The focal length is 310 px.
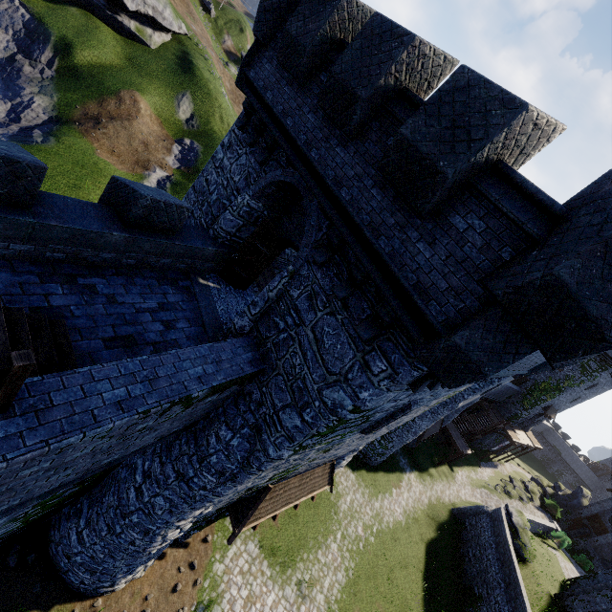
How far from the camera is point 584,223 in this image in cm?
355

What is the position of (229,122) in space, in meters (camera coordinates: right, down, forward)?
(-10.25, -24.39, 40.75)

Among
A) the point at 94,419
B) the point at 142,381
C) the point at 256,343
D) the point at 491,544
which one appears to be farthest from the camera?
the point at 491,544

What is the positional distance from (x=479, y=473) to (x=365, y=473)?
24.5 metres

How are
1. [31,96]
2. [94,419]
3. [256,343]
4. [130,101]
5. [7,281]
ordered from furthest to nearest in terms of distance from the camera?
[130,101], [31,96], [256,343], [7,281], [94,419]

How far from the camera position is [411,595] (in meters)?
20.0

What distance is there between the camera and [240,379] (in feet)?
21.8

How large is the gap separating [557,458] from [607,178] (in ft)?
296

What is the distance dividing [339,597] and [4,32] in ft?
168

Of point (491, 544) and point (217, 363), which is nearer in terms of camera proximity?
point (217, 363)

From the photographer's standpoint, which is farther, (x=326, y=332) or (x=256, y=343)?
(x=256, y=343)

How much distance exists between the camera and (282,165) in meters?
8.20

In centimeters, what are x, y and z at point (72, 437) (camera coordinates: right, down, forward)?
(-299, 168, 391)

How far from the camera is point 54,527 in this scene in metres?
10.1

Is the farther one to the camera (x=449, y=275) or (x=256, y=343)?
(x=256, y=343)

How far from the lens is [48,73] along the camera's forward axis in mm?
28891

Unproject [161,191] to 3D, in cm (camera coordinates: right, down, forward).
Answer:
(-372, -293, 785)

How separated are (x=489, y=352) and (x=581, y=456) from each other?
304 ft

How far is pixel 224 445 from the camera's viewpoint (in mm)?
7305

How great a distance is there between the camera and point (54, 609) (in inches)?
379

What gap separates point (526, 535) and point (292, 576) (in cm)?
2177

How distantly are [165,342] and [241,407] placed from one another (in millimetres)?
2369

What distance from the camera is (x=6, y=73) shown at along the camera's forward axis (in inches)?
1082
